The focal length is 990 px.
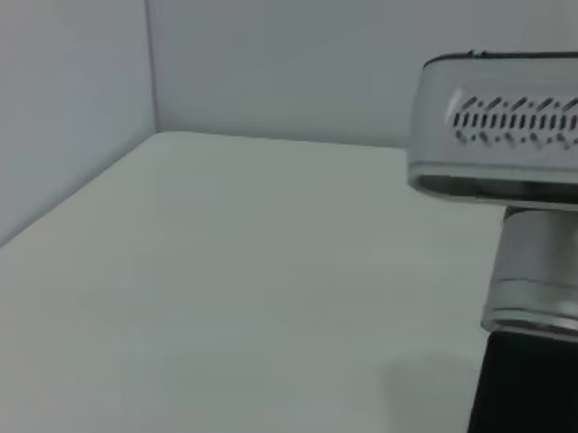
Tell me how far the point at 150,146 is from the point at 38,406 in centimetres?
44.8

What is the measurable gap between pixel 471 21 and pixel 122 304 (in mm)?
422

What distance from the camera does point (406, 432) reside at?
0.539 meters

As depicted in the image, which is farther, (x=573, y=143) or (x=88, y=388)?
(x=88, y=388)

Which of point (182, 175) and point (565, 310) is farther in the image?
point (182, 175)

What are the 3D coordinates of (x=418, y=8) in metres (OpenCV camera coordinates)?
(0.114, -0.184, 0.902)

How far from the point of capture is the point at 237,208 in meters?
0.831

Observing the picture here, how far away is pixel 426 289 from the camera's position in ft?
2.280

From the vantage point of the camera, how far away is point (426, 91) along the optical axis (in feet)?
1.187

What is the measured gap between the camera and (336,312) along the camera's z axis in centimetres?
66.5

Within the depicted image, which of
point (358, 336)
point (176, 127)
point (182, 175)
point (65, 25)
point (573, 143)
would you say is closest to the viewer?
point (573, 143)

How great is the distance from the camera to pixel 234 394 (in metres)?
0.572

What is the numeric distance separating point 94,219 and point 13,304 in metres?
0.151

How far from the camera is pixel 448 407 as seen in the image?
56.1cm

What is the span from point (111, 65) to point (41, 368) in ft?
1.264

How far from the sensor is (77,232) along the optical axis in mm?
786

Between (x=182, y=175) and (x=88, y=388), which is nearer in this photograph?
(x=88, y=388)

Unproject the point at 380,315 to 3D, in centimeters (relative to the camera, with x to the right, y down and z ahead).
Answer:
(6.1, 6.6, 66.0)

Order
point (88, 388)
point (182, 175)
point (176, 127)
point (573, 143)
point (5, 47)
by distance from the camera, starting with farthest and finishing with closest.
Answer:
point (176, 127), point (182, 175), point (5, 47), point (88, 388), point (573, 143)

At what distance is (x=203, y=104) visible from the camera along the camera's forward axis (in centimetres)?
99.4

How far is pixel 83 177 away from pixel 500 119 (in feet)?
1.948

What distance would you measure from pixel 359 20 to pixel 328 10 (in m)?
0.030

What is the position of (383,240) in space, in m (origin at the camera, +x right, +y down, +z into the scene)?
(0.074, 0.019, 0.770)
